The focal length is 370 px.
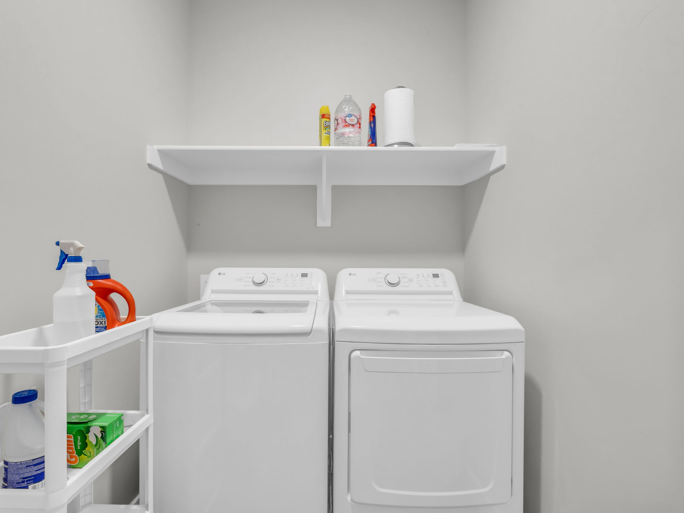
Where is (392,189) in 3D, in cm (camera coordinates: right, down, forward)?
(26, -34, 191)

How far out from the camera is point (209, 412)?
108 centimetres

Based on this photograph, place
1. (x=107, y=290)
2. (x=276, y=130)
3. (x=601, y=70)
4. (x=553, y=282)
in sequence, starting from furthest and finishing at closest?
1. (x=276, y=130)
2. (x=553, y=282)
3. (x=601, y=70)
4. (x=107, y=290)

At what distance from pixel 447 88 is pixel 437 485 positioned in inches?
68.1

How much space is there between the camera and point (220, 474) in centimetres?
108

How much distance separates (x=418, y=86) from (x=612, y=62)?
3.38 ft

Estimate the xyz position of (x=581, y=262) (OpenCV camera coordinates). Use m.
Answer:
(0.68, 0.02, 1.09)

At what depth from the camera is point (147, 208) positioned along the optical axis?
1444mm

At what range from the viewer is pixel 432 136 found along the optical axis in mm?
1911

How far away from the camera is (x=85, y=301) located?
75 centimetres

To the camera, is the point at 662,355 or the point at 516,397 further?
the point at 516,397

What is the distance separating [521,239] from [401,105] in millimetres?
751

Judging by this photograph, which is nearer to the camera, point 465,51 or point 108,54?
point 108,54

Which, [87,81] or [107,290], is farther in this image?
[87,81]

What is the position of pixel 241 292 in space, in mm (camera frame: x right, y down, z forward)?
(-444, 160, 1631)

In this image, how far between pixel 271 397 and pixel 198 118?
4.78ft

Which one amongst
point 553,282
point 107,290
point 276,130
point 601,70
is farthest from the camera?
point 276,130

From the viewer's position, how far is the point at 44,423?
67 cm

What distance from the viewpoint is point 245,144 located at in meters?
1.88

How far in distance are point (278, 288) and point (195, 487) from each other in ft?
2.59

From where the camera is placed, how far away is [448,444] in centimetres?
110

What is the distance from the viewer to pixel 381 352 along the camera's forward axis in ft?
3.62

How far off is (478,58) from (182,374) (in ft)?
5.91
